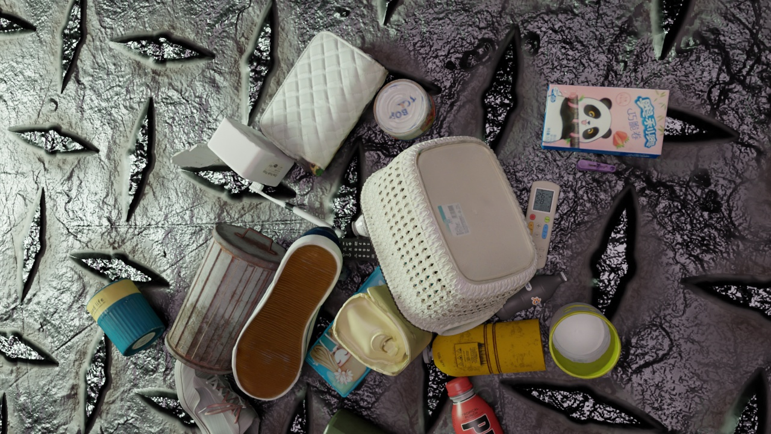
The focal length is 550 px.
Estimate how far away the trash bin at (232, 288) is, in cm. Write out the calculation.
Edge pixels: (255, 230), (192, 368)
True size parallel to the image plane ≈ 23.4 cm
Size in pixels = √((255 - 192)² + (368 - 230)²) = 152 px
Distance = focal length × true size / size in pixels = 550 × 23.4 / 152 = 84.7 cm
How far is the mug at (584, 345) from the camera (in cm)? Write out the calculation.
Edge pixels: (584, 303), (584, 378)
True size parallel to the image plane ≈ 9.8 cm
Size in pixels = 378 - 303 = 75 px
Distance = focal length × true size / size in pixels = 550 × 9.8 / 75 = 71.9 cm
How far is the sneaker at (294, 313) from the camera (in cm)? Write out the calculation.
Edge pixels: (319, 226), (251, 397)
True size parallel to the image plane ≈ 27.3 cm
Size in pixels = √((319 - 251)² + (397 - 226)²) = 184 px
Distance = focal length × true size / size in pixels = 550 × 27.3 / 184 = 81.6 cm
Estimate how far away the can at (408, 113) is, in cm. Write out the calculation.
Edge pixels: (373, 109), (435, 109)
True size parallel to the image plane ≈ 9.3 cm
Size in pixels = 435 - 373 = 62 px
Distance = focal length × true size / size in pixels = 550 × 9.3 / 62 = 82.5 cm
